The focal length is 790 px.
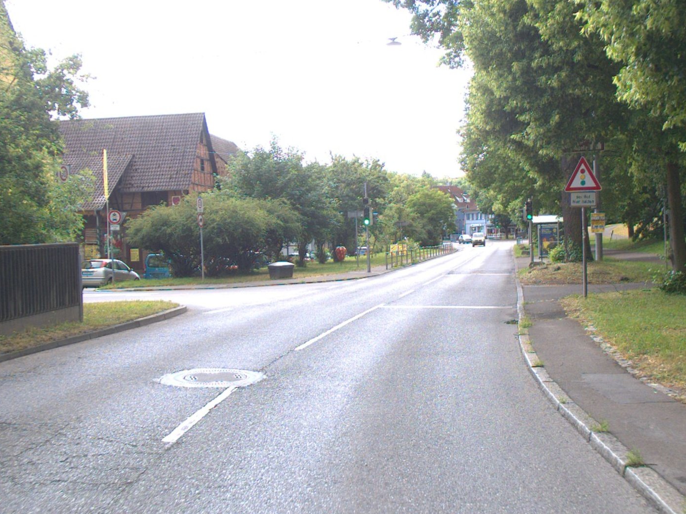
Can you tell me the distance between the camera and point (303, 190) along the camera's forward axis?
45.8 m

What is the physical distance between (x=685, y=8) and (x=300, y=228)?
34.8 m

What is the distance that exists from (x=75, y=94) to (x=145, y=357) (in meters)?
8.40

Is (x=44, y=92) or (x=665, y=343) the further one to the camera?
(x=44, y=92)

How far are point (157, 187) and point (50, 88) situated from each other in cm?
4094

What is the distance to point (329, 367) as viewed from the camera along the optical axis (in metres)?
9.90

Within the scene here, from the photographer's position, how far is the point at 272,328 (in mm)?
14825

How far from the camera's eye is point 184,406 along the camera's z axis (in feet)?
24.3

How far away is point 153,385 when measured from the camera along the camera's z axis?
8.55m

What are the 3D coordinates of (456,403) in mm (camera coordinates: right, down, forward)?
(1119, 1378, 7824)

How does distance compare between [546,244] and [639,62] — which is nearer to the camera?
[639,62]

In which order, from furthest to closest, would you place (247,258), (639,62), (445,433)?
1. (247,258)
2. (639,62)
3. (445,433)

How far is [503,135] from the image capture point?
1750 centimetres

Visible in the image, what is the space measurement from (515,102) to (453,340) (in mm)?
4686

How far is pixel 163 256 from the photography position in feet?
125

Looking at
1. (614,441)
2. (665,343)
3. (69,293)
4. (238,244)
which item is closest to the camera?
(614,441)

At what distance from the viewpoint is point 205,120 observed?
197 ft

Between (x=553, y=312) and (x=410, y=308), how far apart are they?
4333mm

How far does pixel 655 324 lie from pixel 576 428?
6.53 metres

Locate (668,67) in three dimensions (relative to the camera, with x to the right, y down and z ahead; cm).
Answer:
(326, -181, 788)

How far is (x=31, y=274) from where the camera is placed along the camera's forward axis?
1159 cm

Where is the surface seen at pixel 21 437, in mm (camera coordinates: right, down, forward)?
(-2470, 1319, 6170)

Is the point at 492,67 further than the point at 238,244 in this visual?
No
